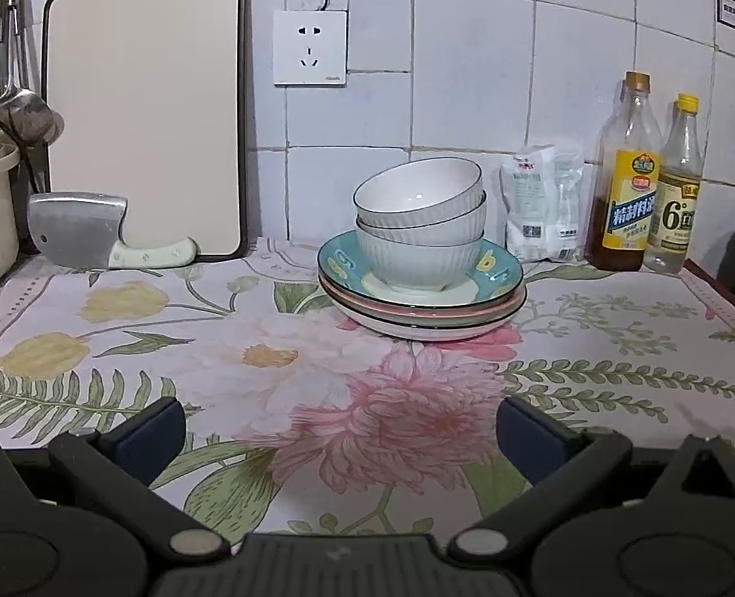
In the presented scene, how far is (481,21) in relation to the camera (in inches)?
20.02

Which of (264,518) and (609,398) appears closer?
(264,518)

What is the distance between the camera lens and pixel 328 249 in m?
0.489

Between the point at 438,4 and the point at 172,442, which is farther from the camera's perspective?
the point at 438,4

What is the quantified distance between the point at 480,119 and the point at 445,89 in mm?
58

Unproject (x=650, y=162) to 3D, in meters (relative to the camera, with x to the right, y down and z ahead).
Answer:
(0.363, -0.168, 0.528)

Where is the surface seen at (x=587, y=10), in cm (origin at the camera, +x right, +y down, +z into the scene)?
(29.0, -36.3, 49.9)

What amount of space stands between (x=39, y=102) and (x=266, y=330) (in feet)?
1.347

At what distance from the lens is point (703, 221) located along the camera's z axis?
0.628m

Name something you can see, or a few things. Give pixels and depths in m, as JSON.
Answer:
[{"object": "cleaver", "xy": [89, 231], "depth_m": 0.534}, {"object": "cutting board", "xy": [147, 107], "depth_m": 0.503}]

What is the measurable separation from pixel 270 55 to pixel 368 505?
1.618ft

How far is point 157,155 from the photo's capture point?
0.523 m

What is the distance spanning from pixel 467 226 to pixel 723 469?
34.5 centimetres

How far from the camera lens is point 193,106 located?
0.507 metres

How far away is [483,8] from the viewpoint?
1.644 feet

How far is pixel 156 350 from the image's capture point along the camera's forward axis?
39.5cm

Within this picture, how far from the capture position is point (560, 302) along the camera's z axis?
1.645 ft

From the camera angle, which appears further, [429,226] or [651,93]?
[651,93]
